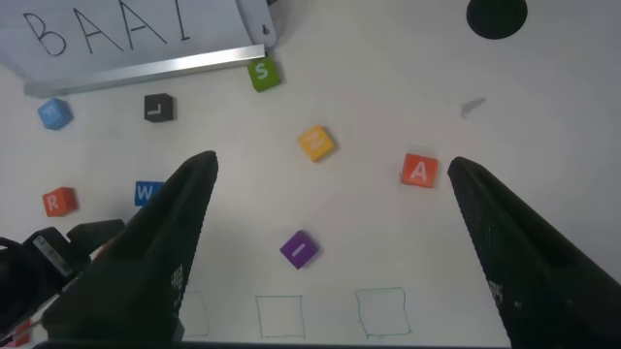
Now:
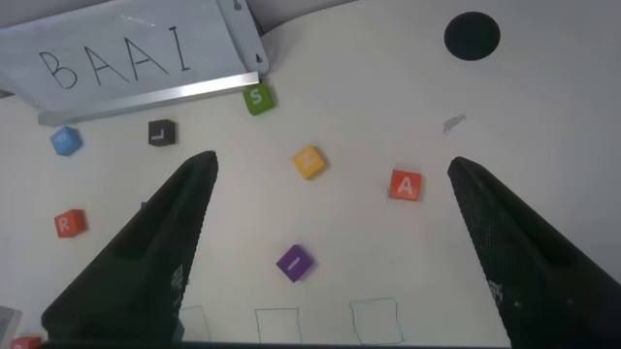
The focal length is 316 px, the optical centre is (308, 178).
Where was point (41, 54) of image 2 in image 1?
[25, 16]
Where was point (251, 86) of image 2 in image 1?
[257, 60]
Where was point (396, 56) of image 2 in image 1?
[413, 33]
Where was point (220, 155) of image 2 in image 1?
[222, 134]
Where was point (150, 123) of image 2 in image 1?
[147, 97]
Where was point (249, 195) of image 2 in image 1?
[252, 177]
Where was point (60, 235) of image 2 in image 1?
[49, 213]
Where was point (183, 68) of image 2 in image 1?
[183, 37]
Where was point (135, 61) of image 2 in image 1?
[130, 28]
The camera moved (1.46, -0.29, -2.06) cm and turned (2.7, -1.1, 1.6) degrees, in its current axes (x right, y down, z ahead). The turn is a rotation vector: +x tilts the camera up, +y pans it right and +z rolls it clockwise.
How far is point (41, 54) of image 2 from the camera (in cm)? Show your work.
Match in image 1: (25, 16)
Lens distortion: small
With the camera's turn undone = (25, 16) rotated by (-2.7, 1.1, -1.6) degrees = (38, 44)
Disparity in y = 44 − 54 = -10 px
Pixels from centre = 44 − 178 = -134 px
Depth = (focal length × move down − pixels from centre × move ahead) ÷ disparity = (316 × (-0.29) − (-134) × (-2.06)) ÷ (-10) = (-91.64 − 276.04) ÷ (-10) = -367.68 ÷ (-10) = 36.8 cm
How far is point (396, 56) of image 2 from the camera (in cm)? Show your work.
Match in image 1: (413, 33)
Lens distortion: small
With the camera's turn undone = (413, 33) rotated by (-2.7, 1.1, -1.6) degrees = (414, 47)
Disparity in x = 414 − 396 = 18 px
Pixels from centre = 414 − 308 = 106 px
Depth = (focal length × move right − pixels from centre × move ahead) ÷ disparity = (316 × 1.46 − 106 × (-2.06)) ÷ 18 = (461.36 − (-218.36)) ÷ 18 = 679.72 ÷ 18 = 37.8 cm
